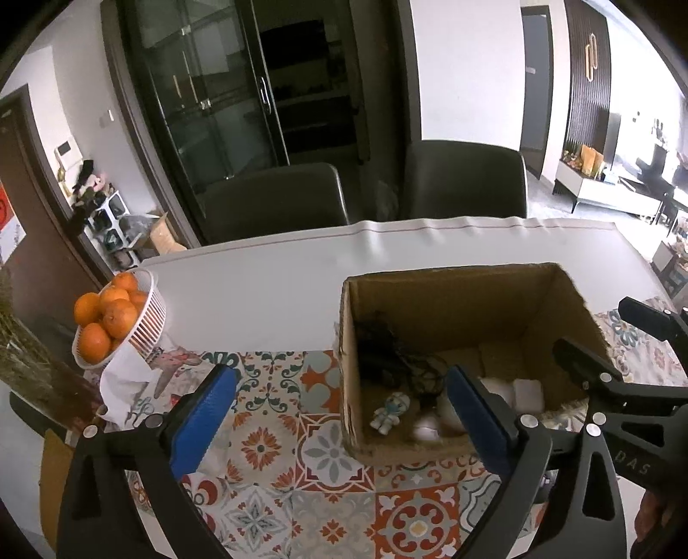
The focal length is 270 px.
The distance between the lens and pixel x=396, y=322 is 0.28 m.
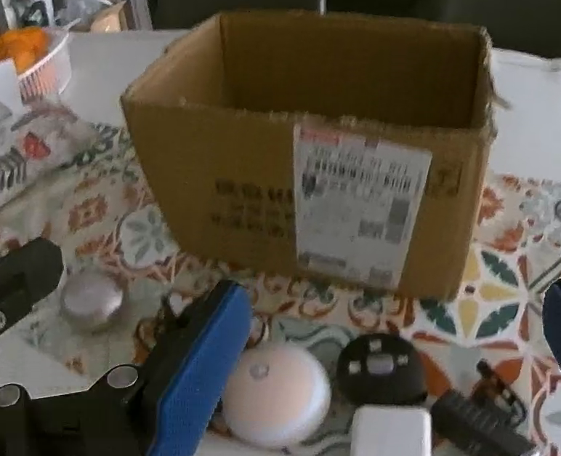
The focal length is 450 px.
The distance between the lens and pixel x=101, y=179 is 0.48 m.
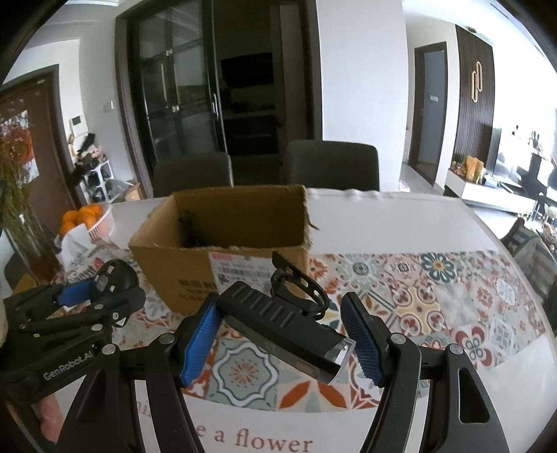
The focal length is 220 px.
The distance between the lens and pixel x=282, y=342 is 0.09 m.
